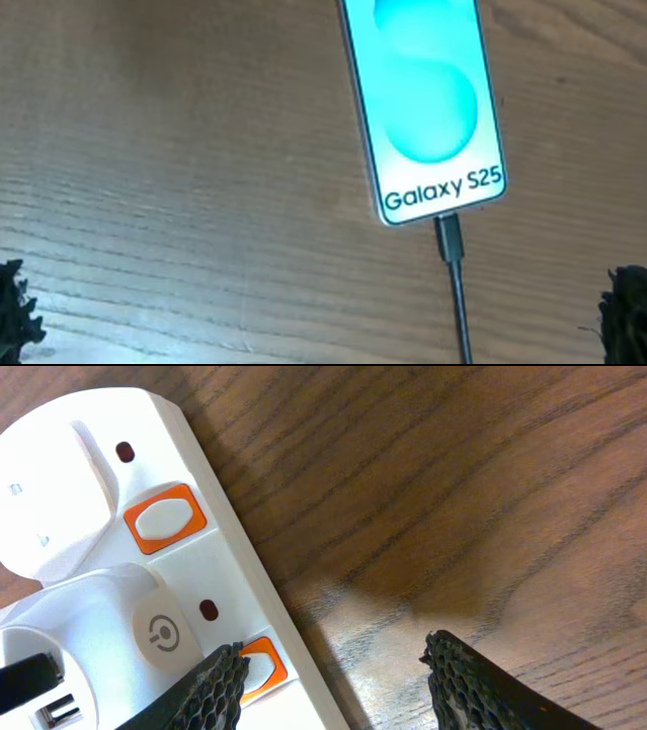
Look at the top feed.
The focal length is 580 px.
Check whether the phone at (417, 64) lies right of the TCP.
Yes.

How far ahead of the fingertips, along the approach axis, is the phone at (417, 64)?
In the pointing direction, the distance still to close between the jaws and the phone at (417, 64) is 18.6cm.

